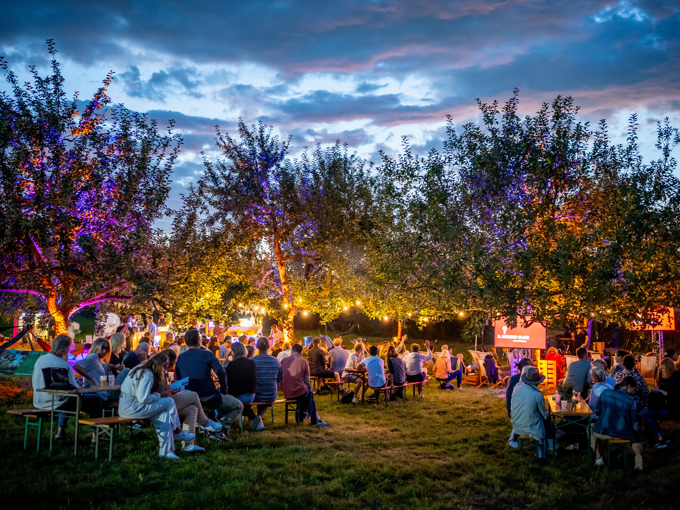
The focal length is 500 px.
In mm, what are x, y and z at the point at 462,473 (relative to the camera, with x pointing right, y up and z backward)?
(1608, -2877, -6665)

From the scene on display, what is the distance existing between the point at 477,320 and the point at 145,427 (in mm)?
6422

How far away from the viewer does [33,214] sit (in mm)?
10302

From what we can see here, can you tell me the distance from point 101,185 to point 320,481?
27.7 feet

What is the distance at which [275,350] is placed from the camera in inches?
582

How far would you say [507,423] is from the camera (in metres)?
10.0

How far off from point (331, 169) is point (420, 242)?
12159 millimetres

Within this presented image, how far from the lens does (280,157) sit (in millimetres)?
20768

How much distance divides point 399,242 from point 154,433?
5.96m

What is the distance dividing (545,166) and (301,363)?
19.8 ft

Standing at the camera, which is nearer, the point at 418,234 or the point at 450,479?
the point at 450,479

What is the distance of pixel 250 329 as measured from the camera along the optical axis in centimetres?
2602

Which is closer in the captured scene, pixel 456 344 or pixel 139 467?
pixel 139 467

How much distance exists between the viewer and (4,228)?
399 inches

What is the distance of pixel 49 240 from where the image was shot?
1021cm

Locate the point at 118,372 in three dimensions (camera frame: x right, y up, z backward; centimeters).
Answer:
(-405, -216, -922)

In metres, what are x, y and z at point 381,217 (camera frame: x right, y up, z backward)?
(1.02, 0.93, -12.51)

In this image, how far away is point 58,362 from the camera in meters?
7.58

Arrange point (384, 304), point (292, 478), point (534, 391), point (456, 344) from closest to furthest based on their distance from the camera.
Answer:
point (292, 478)
point (534, 391)
point (384, 304)
point (456, 344)

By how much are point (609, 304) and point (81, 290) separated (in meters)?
11.1

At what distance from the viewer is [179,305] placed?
12.3 metres

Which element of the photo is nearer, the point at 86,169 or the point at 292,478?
the point at 292,478

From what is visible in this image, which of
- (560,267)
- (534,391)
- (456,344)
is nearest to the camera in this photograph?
(534,391)
